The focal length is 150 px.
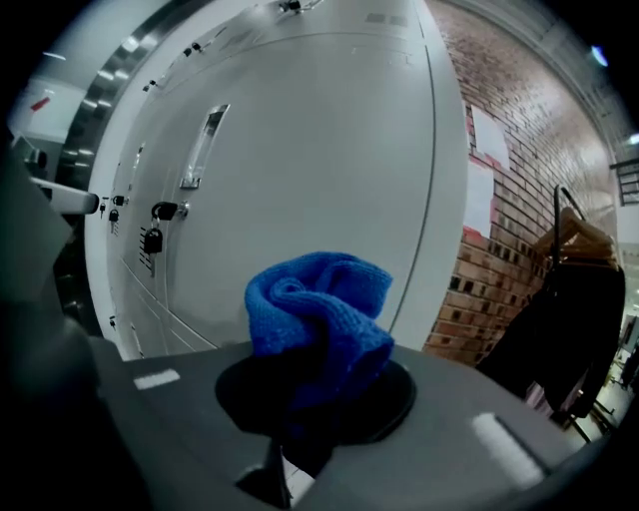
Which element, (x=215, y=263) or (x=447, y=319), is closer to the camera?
(x=215, y=263)

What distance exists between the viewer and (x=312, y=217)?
10.0 centimetres

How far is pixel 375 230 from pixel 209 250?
0.471ft

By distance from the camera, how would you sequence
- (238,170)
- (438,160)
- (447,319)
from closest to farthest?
(438,160), (238,170), (447,319)

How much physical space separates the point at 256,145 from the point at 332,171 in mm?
74

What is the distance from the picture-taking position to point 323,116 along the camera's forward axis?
9.3 centimetres

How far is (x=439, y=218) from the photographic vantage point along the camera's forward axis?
82mm

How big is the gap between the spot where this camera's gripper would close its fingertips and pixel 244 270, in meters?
0.069

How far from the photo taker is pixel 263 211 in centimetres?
10.8

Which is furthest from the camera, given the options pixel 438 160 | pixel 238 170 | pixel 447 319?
pixel 447 319

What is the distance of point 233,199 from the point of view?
0.371 ft

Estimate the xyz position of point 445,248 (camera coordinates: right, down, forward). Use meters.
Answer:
(0.082, -0.005, 0.083)

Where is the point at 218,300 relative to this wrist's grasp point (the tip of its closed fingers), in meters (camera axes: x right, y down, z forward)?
(-0.091, -0.009, 0.019)

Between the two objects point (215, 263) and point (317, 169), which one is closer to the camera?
point (317, 169)

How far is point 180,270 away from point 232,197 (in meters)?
0.113

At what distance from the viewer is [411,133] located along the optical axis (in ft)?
0.266

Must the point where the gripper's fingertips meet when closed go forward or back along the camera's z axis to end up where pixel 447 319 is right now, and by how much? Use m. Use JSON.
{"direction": "forward", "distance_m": 0.350}

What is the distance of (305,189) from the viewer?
100 millimetres

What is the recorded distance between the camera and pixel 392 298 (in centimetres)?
9.2

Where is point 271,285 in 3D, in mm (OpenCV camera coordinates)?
(-28, 17, 82)

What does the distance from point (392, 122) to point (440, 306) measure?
0.137m

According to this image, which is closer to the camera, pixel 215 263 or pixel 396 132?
pixel 396 132

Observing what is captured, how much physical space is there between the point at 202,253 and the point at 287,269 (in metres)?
0.102

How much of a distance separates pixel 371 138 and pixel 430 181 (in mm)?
50

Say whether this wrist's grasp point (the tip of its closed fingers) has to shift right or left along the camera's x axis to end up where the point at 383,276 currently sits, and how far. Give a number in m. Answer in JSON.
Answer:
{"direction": "right", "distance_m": 0.045}

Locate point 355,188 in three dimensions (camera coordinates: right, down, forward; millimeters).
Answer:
(23, -44, 93)

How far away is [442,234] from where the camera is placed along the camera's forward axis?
0.271 feet
